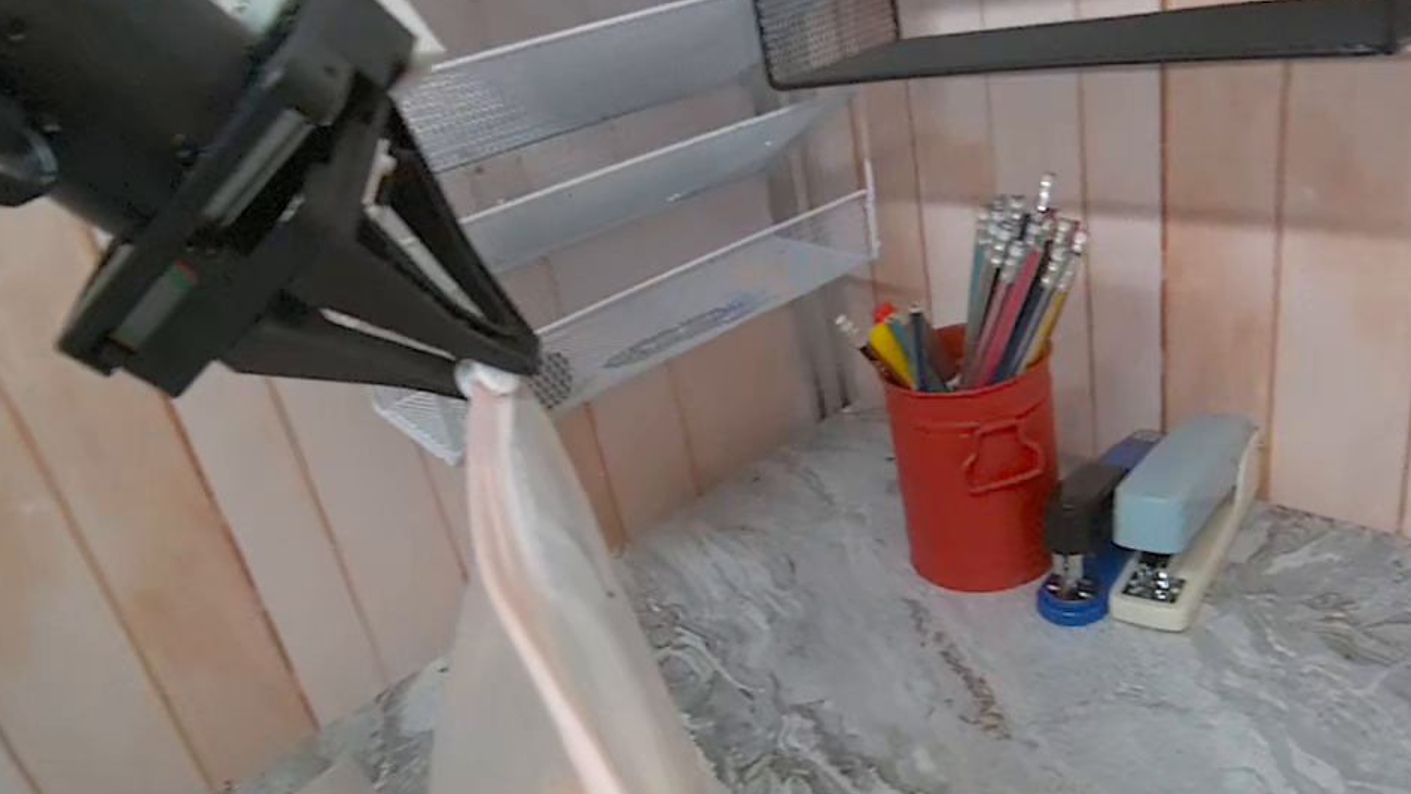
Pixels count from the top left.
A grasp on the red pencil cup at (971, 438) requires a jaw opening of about 87 mm.
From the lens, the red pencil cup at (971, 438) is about 528 mm away.
